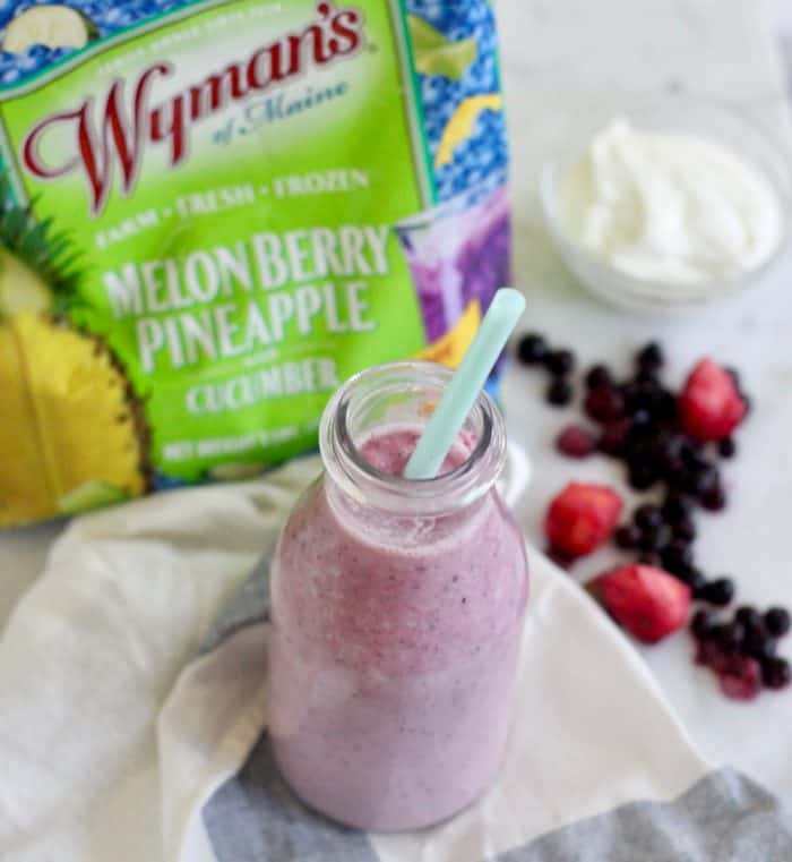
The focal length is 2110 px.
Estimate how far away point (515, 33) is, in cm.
88.8
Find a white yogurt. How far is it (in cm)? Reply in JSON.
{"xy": [670, 207], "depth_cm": 76.3}
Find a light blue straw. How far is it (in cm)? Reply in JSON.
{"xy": [465, 385], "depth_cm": 50.8}
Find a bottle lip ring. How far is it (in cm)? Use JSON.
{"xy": [401, 487], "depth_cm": 51.6}
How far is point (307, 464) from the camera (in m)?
0.691
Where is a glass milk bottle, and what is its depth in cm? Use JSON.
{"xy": [396, 611], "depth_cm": 54.4}
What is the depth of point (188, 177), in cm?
63.8
